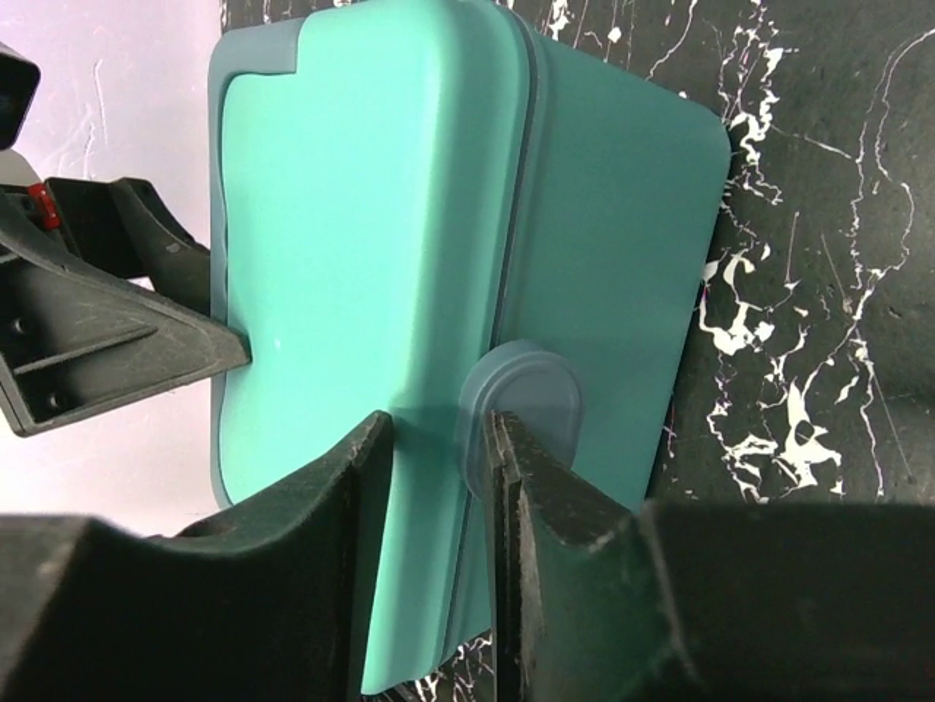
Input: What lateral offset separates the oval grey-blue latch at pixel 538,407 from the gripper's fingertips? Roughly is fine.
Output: right 3 cm
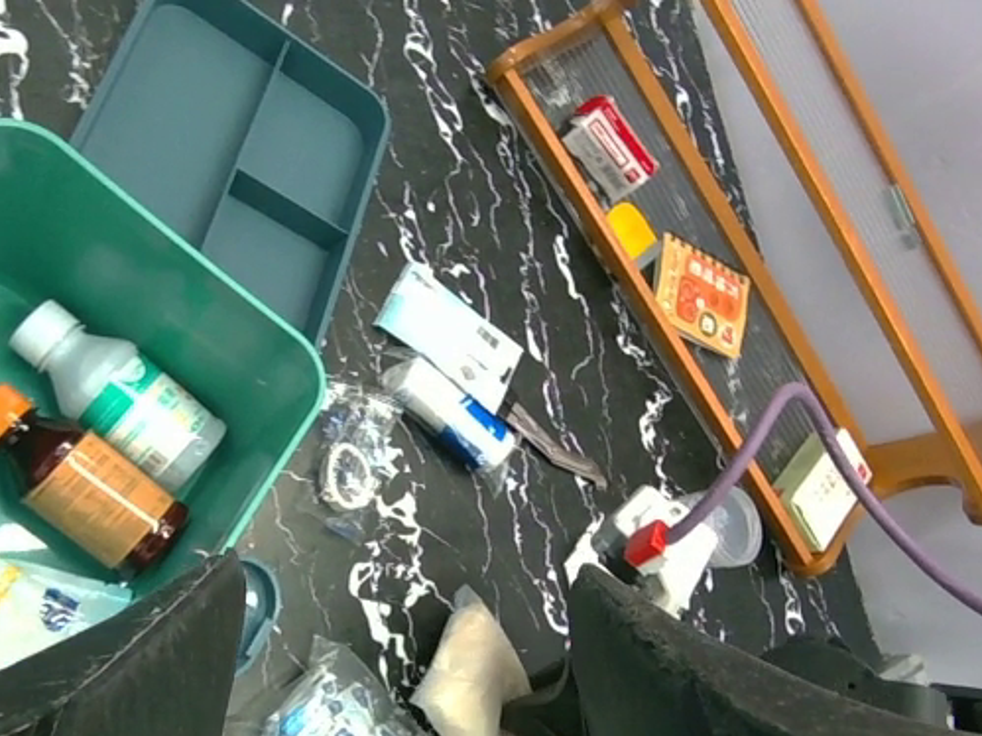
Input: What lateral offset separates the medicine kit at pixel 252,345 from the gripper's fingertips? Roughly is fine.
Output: left 7 cm
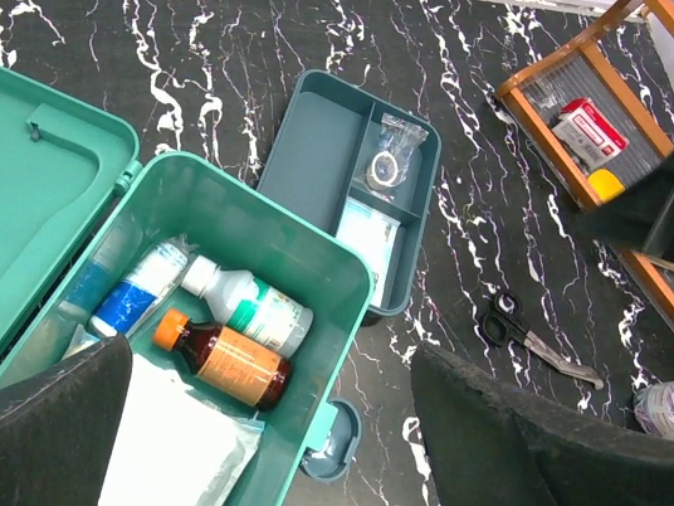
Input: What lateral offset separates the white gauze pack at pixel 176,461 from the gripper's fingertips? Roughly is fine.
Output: left 6 cm
